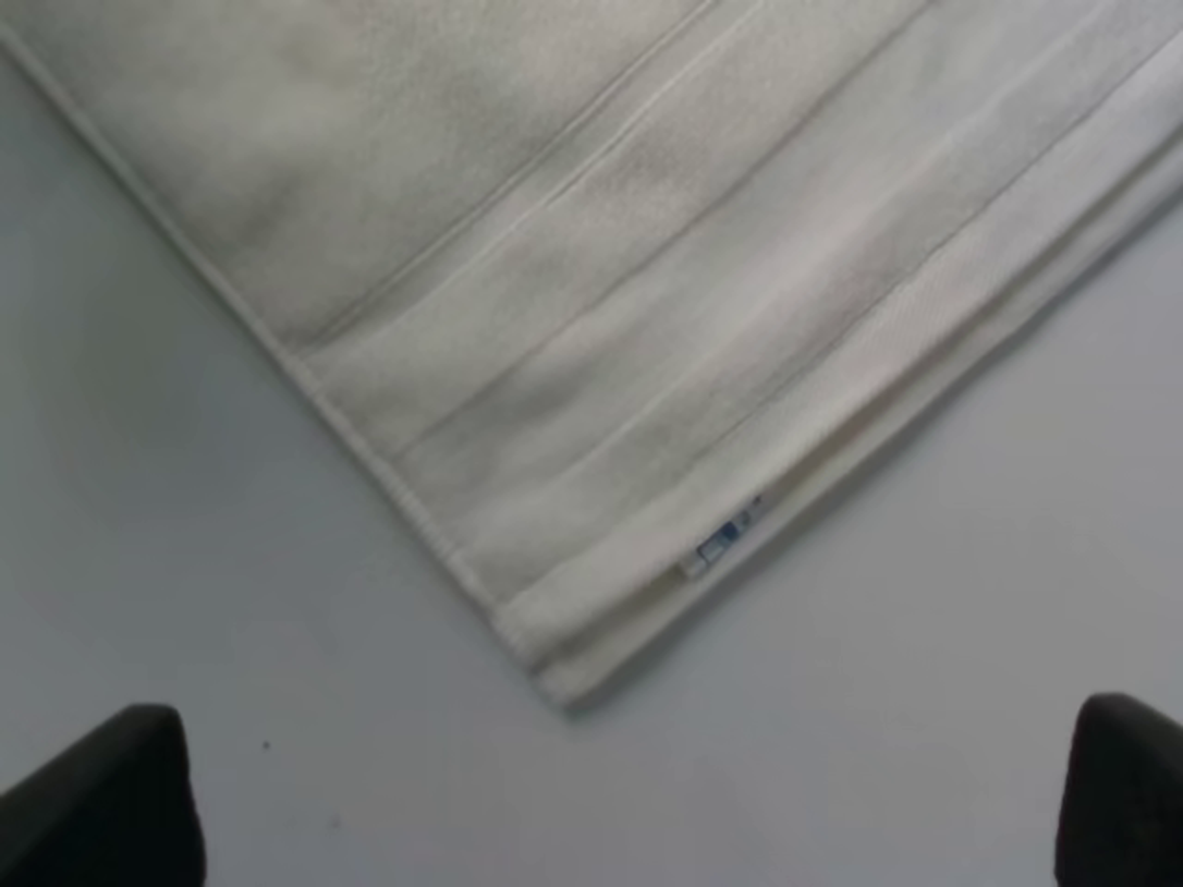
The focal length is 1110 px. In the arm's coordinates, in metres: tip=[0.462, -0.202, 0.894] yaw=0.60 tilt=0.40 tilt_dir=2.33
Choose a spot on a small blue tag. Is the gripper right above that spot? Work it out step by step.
Small blue tag: at (719, 544)
Where the gripper would land: (649, 575)
Offset right in the image ≈ 0.019 m
Offset up in the image ≈ 0.008 m
Image right, in the arm's axes = (cos(yaw), sin(yaw)) = (cos(0.60), sin(0.60)) = (0.825, 0.565)
Image up, in the arm's axes = (-sin(yaw), cos(yaw)) = (-0.565, 0.825)
Move = offset right * image right + offset up * image up = 0.019 * (0.825, 0.565) + 0.008 * (-0.565, 0.825) = (0.011, 0.017) m
Goal = tip + move = (0.462, -0.202) + (0.011, 0.017) = (0.473, -0.185) m
Distance to move = sqrt(0.011^2 + 0.017^2) = 0.02025 m
Lined up (within 0.02 m)? 0.02025 >= 0.02, so no
